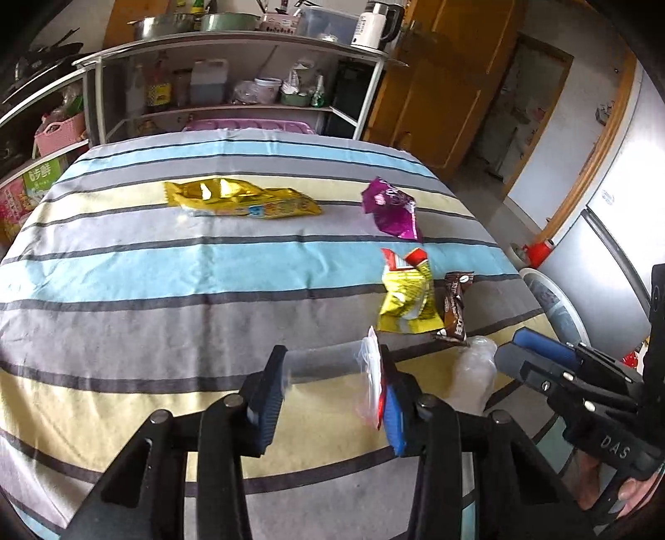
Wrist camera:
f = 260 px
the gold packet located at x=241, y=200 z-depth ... 17.1 centimetres.
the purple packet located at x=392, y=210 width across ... 5.3 centimetres.
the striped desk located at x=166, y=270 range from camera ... 14.1 centimetres.
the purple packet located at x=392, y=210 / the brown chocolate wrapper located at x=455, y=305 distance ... 9.1 centimetres.
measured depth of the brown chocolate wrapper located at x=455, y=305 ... 16.0 centimetres.
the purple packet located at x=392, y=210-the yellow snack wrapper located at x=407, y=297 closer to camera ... The yellow snack wrapper.
